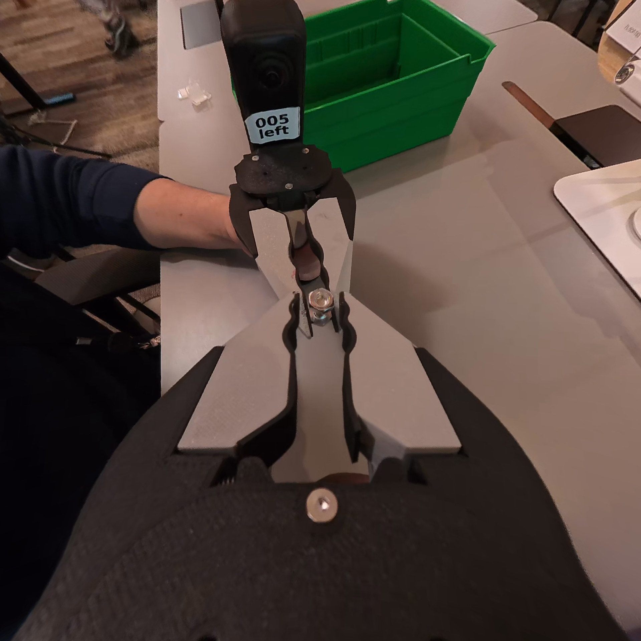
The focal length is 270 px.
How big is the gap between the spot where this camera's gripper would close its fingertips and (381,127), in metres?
0.314

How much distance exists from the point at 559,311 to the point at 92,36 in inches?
173.64

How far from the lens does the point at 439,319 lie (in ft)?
0.948

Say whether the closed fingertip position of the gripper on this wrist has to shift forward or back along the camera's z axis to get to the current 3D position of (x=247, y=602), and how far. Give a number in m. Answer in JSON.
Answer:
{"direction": "back", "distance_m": 0.114}

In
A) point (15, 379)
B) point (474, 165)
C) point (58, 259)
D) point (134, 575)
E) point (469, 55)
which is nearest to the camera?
point (134, 575)

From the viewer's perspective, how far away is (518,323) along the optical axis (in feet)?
0.912

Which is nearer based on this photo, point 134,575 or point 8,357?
point 134,575

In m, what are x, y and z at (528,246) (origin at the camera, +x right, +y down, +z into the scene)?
(0.244, -0.086, 0.314)

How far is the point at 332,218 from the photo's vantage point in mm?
192

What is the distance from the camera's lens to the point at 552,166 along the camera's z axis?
361 mm

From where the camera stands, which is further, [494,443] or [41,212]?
[41,212]

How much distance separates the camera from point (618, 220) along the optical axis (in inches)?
12.30

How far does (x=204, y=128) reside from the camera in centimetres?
48.0

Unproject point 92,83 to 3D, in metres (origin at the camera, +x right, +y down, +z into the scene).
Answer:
(-1.900, -1.978, 2.242)

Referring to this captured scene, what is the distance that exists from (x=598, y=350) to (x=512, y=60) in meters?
0.533

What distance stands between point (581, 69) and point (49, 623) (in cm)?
76.7

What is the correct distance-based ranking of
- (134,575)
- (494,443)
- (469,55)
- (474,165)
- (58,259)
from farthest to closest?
(58,259) > (474,165) > (469,55) > (494,443) > (134,575)

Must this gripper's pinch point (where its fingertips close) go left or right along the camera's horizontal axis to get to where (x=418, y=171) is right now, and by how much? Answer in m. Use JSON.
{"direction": "right", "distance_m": 0.140}

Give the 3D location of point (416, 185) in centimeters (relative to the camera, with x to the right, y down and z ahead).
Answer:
(13.3, -18.7, 37.2)

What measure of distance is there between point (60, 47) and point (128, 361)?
164.34 inches

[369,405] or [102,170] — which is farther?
[102,170]

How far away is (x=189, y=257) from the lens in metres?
0.358

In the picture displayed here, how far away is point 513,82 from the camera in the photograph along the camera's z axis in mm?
444

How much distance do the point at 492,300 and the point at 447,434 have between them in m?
0.278

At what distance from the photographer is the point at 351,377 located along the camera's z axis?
83 mm

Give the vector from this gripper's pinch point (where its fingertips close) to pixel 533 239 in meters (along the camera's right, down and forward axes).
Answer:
(0.252, -0.081, 0.165)

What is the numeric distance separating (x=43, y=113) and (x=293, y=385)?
3420mm
